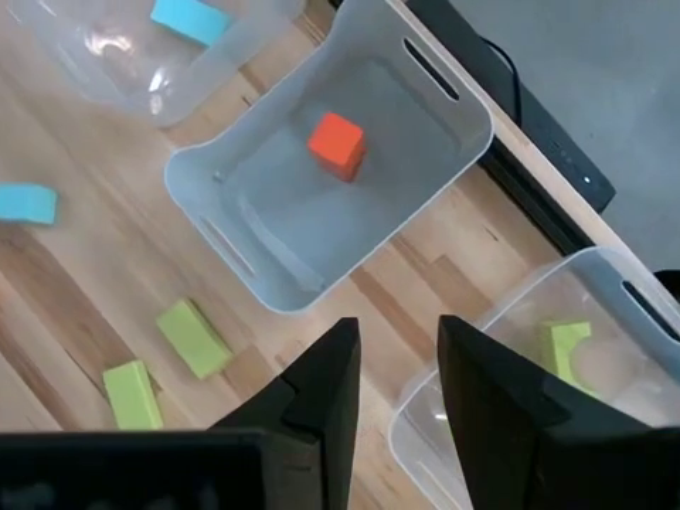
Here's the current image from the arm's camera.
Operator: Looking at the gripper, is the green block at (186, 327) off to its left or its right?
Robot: left
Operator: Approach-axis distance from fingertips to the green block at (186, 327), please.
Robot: 0.236 meters
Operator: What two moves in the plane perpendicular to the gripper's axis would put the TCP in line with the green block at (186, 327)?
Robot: left 0.155 meters and down 0.132 meters
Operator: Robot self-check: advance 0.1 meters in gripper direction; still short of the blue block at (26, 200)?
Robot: yes
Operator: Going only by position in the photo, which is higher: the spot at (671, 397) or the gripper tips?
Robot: the gripper tips
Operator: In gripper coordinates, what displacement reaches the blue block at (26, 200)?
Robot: left 0.285 meters, down 0.033 meters and forward 0.268 meters
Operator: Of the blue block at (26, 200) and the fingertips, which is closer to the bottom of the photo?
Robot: the fingertips
